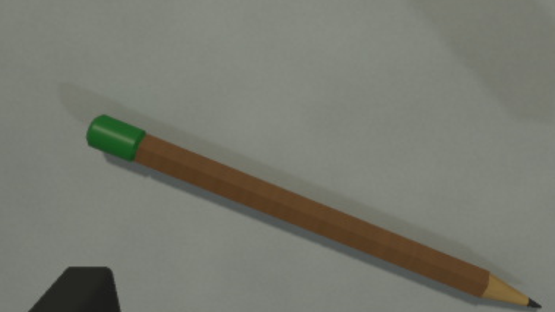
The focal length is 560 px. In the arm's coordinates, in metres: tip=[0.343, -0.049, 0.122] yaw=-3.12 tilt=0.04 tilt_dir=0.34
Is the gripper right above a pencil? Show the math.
Pencil: at (296, 210)
Where the gripper would land: (414, 220)
Error right in the picture ~ -0.026 m
Error up in the picture ~ 0.006 m
Picture right, in the arm's axes = (cos(yaw), sin(yaw)) = (cos(-3.12), sin(-3.12)) = (-1.000, -0.022)
Picture up, in the arm's axes = (-sin(yaw), cos(yaw)) = (0.022, -1.000)
Move = error right * picture right + error up * picture up = -0.026 * (-1.000, -0.022) + 0.006 * (0.022, -1.000) = (0.026, -0.005) m
Goal = tip + move = (0.343, -0.049) + (0.026, -0.005) = (0.369, -0.054) m
Length of the move = sqrt(0.026**2 + (-0.005)**2) = 0.026 m
Lined up (within 0.02 m)? 0.026 >= 0.02, so no
